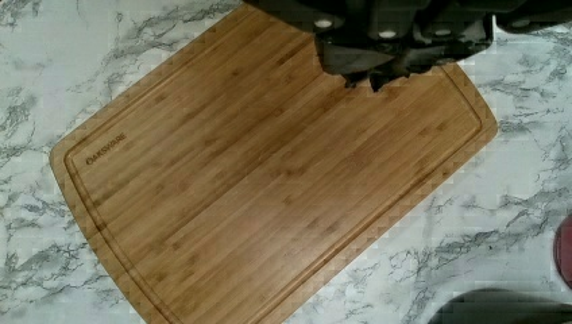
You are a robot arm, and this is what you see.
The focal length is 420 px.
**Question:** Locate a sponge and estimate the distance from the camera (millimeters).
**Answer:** I'd need a view that shows the sponge, and this one doesn't.

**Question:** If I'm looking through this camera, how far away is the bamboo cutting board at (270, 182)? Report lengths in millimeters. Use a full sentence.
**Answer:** Relative to the camera, the bamboo cutting board at (270, 182) sits at a depth of 435 millimetres.

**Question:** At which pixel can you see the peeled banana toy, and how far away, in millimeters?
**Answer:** I don't see a peeled banana toy.

